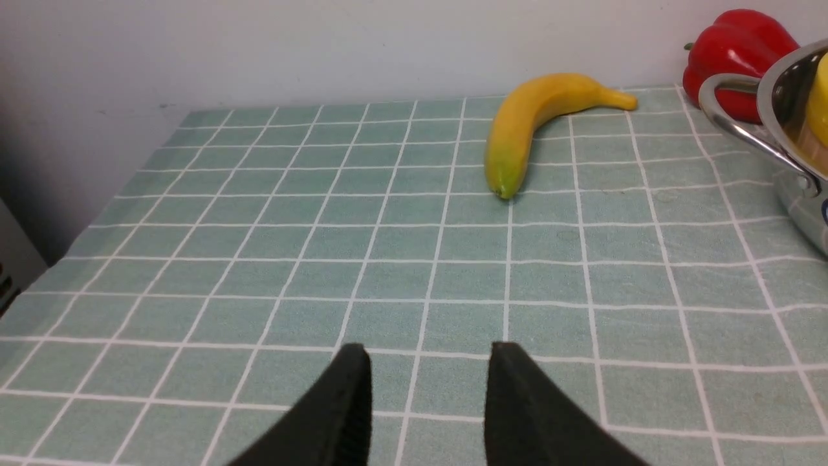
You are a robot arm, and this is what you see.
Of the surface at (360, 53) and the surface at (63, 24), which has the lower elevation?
surface at (360, 53)

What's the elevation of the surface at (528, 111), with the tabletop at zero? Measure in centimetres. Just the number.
3.0

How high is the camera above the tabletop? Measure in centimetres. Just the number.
24.4

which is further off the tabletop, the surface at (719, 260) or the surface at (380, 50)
surface at (380, 50)

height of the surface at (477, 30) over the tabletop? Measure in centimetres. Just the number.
6.2

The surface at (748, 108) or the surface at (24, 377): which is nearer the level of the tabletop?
surface at (24, 377)

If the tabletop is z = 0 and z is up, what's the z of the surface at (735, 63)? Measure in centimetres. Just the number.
4.7

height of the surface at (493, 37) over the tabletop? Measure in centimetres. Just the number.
5.5

